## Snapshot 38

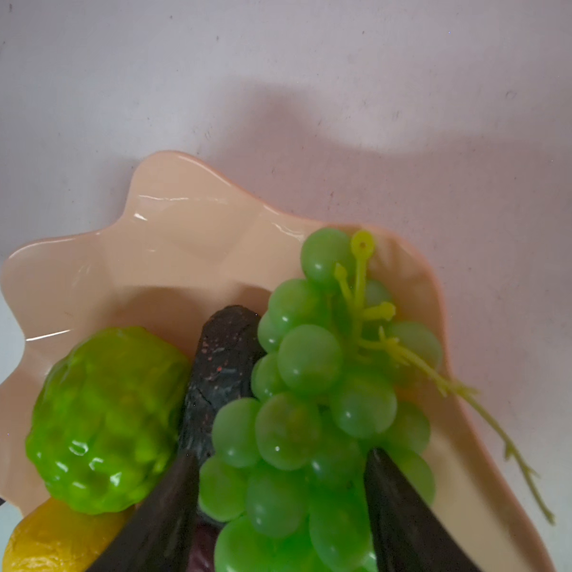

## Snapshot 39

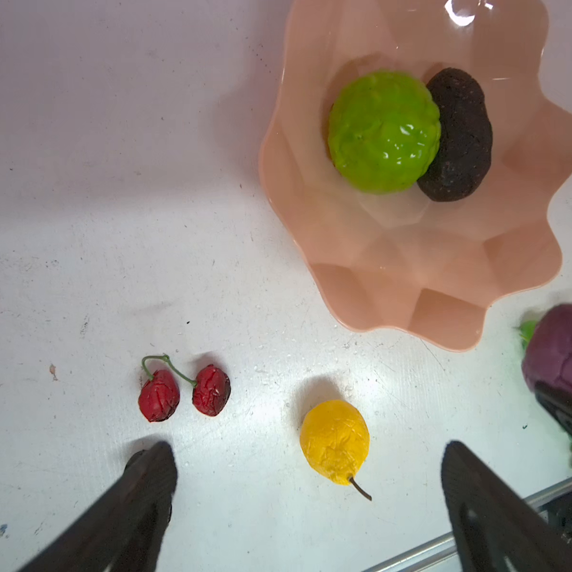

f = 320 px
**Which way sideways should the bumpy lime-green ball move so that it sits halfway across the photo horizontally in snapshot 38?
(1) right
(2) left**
1

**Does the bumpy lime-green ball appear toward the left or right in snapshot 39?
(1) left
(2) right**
2

